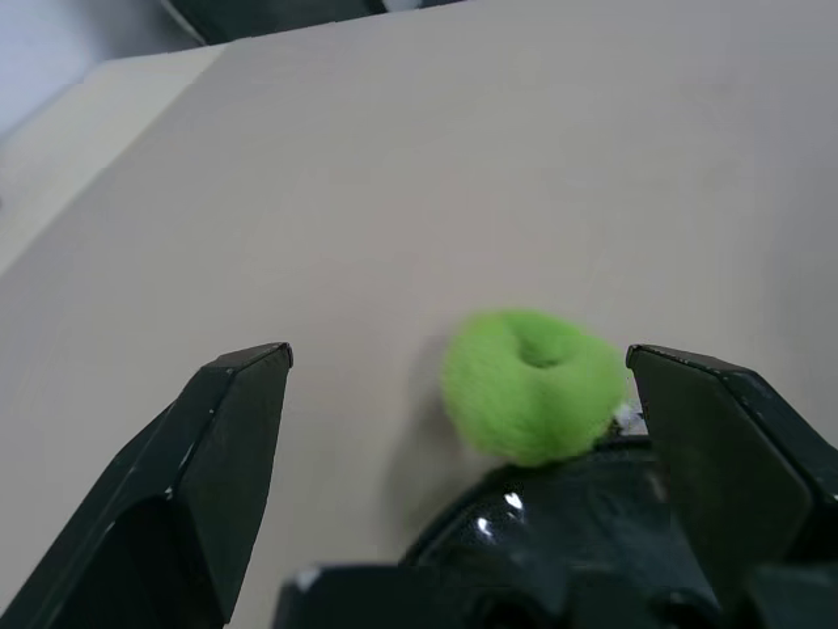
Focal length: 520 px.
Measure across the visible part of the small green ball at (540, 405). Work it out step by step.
Actual size ≈ 5.0 cm
Edge pixels: (518, 309), (554, 461)
Apparent size = sqrt((554 - 518)^2 + (461 - 309)^2) = 156 px
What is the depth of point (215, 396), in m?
0.07
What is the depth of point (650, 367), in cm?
9.8
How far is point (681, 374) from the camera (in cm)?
8.6
